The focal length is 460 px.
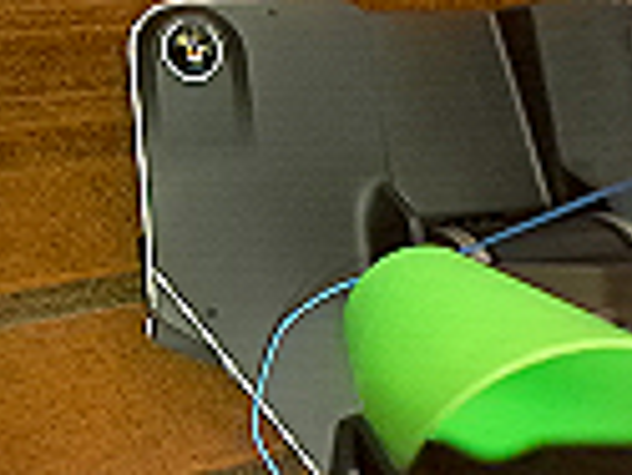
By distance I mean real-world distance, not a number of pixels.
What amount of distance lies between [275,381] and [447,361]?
0.30 metres

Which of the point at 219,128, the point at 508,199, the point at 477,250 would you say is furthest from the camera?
the point at 508,199

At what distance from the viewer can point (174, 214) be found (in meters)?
0.39

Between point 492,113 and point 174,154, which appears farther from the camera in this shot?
point 492,113

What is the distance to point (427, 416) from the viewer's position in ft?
0.34

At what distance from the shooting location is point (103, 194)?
2.146ft

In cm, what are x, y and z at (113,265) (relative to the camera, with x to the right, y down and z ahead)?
(-29.8, 4.1, 65.8)

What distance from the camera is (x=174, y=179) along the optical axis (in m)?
0.40

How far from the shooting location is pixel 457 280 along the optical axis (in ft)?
0.47

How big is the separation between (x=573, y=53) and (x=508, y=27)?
7.4 cm

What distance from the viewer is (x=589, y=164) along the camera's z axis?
0.50 metres

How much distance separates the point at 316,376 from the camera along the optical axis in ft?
1.31

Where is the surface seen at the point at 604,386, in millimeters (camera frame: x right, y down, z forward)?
(82, 43, 136)

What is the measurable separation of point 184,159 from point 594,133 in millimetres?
429

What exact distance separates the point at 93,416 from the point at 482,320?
2.276 feet

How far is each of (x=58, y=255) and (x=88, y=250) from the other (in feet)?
0.14

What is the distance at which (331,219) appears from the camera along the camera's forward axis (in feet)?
1.39

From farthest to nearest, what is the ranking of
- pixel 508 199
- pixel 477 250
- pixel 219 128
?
pixel 508 199
pixel 219 128
pixel 477 250

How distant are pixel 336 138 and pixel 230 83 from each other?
0.361 ft

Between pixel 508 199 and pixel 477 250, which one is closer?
pixel 477 250

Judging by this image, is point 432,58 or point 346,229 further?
point 432,58

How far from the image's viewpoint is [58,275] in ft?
2.10

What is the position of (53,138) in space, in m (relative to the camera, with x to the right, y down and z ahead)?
(-0.378, -0.142, 0.637)
